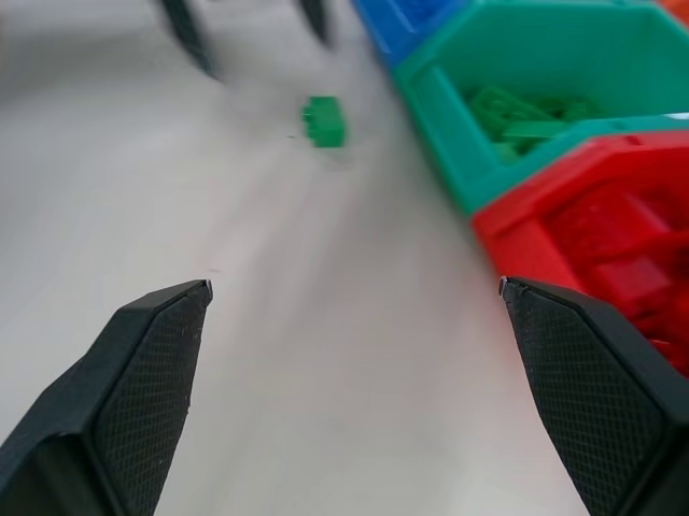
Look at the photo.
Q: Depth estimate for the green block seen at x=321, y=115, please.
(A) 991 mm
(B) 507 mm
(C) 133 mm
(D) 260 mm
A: D
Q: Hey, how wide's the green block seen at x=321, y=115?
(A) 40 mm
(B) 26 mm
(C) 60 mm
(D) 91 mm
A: B
